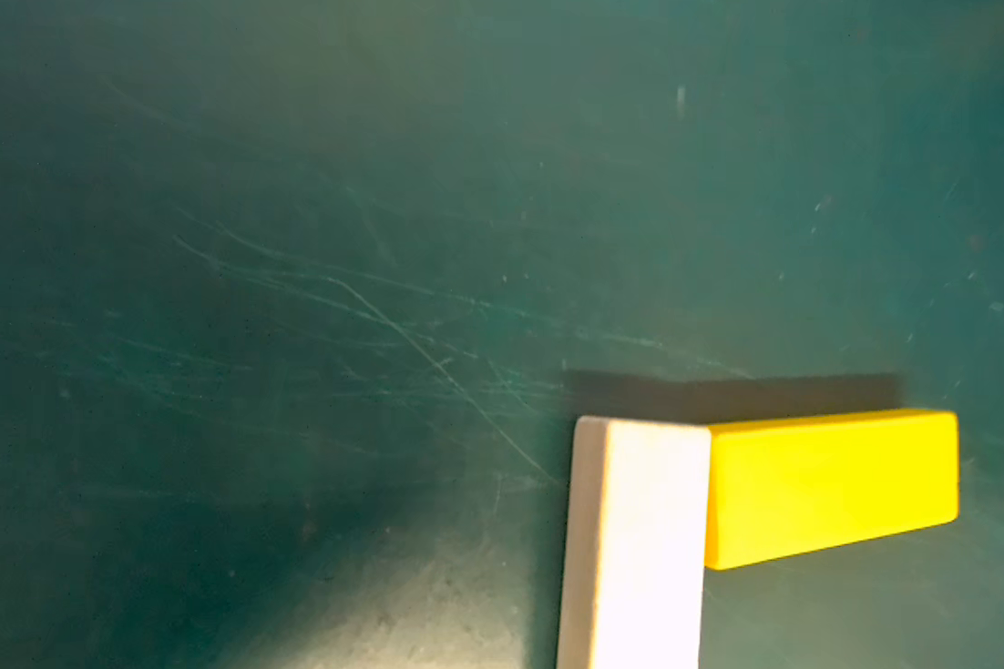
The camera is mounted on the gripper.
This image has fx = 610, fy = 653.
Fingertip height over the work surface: 2.8 cm.
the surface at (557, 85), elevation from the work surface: 0.0 cm.
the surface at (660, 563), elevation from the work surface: 1.8 cm.
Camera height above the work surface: 11.6 cm.
